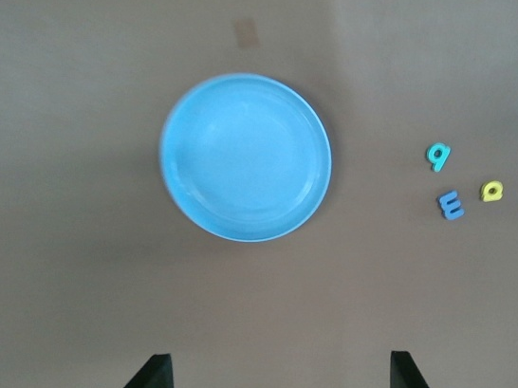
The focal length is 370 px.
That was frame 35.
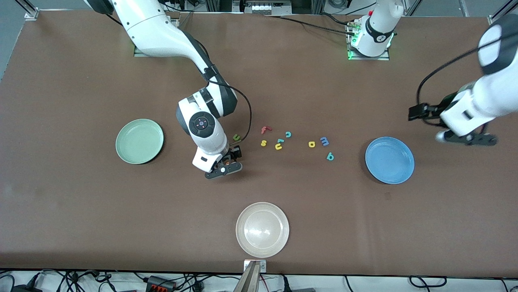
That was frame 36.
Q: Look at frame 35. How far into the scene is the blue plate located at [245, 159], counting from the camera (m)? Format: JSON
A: {"value_m": 0.450}
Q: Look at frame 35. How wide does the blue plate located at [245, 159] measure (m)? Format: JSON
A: {"value_m": 0.197}
